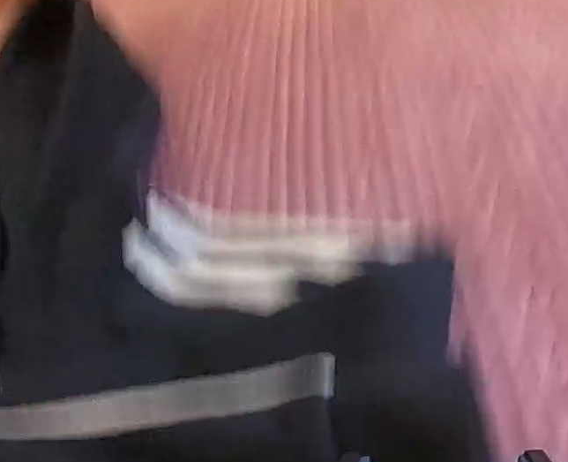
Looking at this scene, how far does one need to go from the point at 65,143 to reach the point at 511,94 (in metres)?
0.281

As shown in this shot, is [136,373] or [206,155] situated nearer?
[136,373]

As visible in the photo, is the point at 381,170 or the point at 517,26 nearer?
the point at 381,170

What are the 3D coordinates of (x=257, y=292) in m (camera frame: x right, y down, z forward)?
(-0.012, 0.027, 0.288)

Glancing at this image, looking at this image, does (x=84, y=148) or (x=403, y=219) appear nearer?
(x=403, y=219)

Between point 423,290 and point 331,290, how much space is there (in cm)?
3.9

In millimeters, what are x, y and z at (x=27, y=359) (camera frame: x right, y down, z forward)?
(-132, 59, 310)

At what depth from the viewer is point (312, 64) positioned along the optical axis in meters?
0.456

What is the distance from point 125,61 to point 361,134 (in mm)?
218

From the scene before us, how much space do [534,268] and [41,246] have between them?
10.27 inches

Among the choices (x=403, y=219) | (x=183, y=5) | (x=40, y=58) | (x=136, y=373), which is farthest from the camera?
(x=183, y=5)

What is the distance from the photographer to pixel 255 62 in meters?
0.484

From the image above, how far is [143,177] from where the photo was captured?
0.361 m

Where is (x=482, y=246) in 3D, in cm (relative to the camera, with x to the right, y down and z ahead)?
(9.0, 0.7, 29.0)

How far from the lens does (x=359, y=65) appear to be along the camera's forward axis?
1.426 feet

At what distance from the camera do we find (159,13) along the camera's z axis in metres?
0.627

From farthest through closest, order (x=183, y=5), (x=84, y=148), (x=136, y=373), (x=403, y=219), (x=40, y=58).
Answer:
1. (x=183, y=5)
2. (x=40, y=58)
3. (x=84, y=148)
4. (x=403, y=219)
5. (x=136, y=373)

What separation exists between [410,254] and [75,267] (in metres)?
0.174

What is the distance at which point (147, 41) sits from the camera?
0.586m

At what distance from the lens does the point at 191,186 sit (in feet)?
1.300

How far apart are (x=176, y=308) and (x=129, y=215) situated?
0.072 metres

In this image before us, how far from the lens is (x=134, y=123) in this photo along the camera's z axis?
1.375ft

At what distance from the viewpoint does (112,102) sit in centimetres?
44.7
